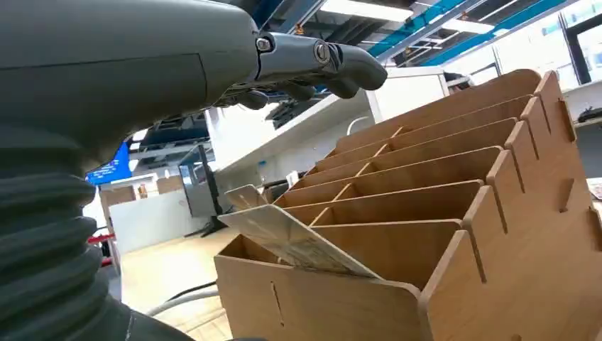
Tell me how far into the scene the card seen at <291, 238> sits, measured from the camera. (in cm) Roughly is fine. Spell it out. Eleven centimetres
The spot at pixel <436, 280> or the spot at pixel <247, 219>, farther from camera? The spot at pixel <247, 219>
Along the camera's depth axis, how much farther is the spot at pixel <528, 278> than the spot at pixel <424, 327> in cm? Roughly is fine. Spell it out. Three centimetres
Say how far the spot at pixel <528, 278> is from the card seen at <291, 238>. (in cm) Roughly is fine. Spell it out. Nine centimetres
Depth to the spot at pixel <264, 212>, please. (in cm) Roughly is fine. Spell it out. Ten centimetres
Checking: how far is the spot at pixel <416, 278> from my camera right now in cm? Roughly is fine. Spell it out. Twelve centimetres
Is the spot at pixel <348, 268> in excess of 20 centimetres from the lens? No
